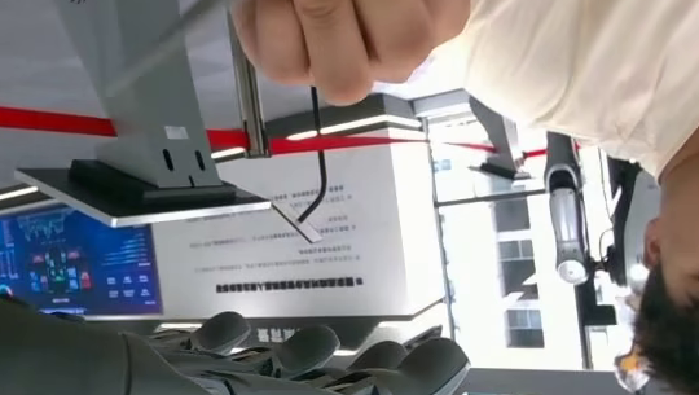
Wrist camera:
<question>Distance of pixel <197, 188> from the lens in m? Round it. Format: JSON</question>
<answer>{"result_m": 1.2}</answer>
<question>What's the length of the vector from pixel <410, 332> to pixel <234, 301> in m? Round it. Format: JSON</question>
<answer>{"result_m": 2.1}</answer>
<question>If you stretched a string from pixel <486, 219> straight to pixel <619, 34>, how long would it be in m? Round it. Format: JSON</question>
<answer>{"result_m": 5.9}</answer>
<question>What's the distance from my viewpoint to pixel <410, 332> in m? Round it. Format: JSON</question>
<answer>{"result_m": 5.5}</answer>
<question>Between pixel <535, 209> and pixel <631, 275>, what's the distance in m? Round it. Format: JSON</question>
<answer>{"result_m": 4.6}</answer>
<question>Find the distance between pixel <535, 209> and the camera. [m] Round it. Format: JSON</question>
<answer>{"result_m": 6.2}</answer>
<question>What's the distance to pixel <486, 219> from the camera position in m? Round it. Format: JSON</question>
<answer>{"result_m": 6.4}</answer>
